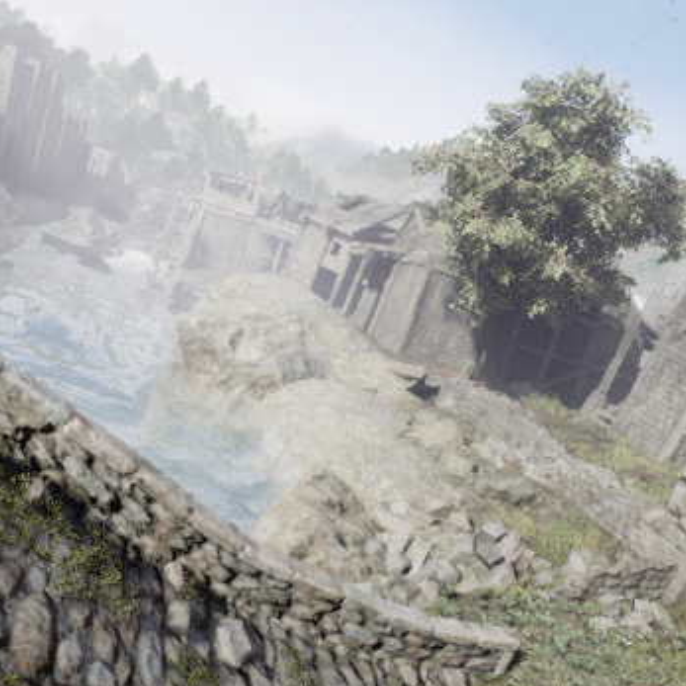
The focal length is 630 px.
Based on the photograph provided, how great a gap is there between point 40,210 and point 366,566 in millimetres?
66386

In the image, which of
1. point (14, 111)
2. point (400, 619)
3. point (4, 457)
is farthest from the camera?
point (14, 111)

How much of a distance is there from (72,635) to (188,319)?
50.2 ft

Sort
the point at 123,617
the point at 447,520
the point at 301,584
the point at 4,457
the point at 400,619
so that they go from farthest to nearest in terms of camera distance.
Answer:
the point at 447,520 > the point at 400,619 > the point at 301,584 > the point at 4,457 > the point at 123,617

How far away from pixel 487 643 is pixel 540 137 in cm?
2269

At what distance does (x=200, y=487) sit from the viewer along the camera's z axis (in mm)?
16292

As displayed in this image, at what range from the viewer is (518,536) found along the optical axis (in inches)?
445

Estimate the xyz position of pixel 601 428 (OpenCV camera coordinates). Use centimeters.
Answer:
(1038, 346, 2449)

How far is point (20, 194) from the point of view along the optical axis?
2760 inches

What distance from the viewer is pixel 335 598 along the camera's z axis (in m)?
7.06

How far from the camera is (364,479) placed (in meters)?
13.1

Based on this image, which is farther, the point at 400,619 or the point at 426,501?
the point at 426,501

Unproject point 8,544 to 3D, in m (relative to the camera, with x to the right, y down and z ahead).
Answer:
(-2.51, 1.54, 4.78)

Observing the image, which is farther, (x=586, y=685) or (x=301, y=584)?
(x=586, y=685)

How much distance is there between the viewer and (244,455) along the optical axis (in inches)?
706

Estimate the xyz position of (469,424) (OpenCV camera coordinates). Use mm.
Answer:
(4154, 2707, 20216)

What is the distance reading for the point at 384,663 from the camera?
297 inches

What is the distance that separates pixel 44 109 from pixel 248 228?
33.9 metres

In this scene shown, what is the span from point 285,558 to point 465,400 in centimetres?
1512

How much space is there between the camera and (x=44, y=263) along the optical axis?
128 feet

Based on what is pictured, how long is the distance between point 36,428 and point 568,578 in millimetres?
8953

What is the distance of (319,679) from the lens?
6533mm

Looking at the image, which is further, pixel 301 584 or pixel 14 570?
pixel 301 584
